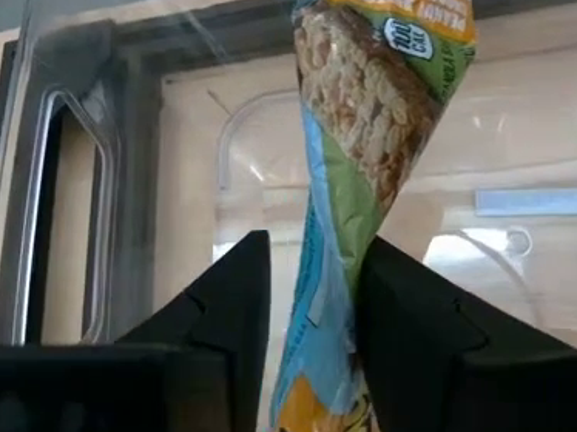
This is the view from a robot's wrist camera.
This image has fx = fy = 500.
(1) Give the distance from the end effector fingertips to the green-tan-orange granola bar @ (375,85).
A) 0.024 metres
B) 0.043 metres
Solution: B)
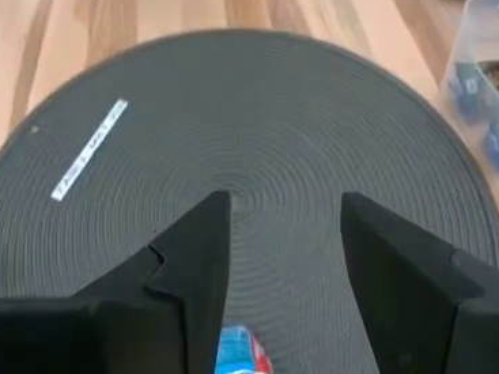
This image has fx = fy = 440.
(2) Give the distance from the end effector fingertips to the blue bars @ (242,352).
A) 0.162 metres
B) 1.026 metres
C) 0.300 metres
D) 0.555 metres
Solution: A)
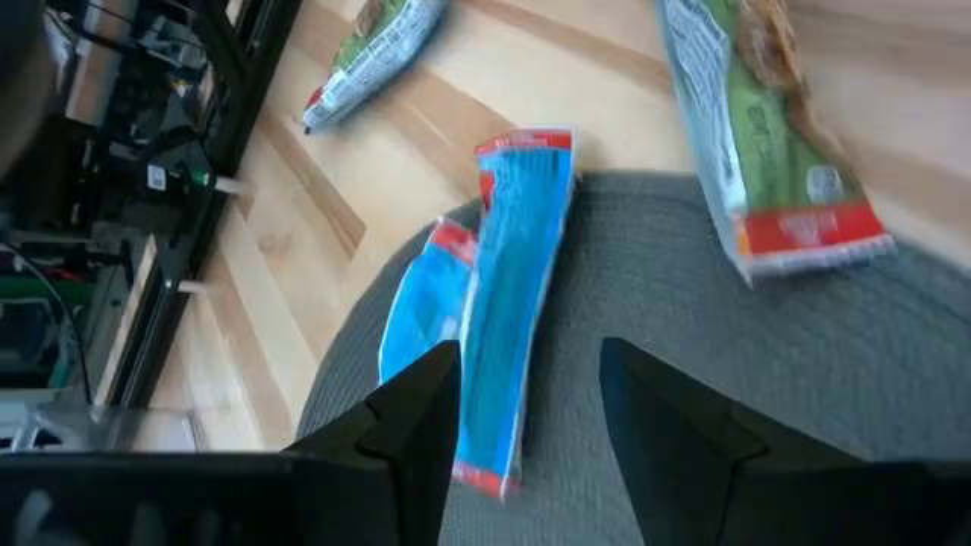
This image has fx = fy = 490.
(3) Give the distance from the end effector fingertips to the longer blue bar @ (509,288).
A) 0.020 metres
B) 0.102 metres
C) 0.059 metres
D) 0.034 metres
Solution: C)
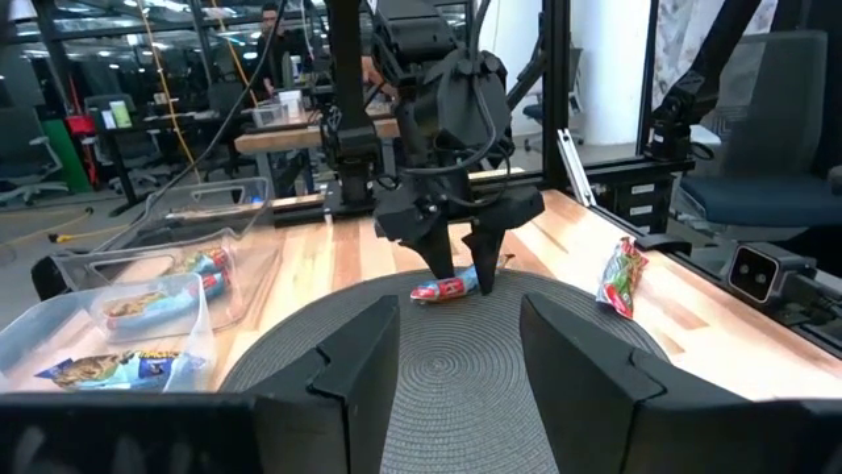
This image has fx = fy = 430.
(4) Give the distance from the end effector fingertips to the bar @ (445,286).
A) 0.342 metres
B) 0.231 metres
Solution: A)
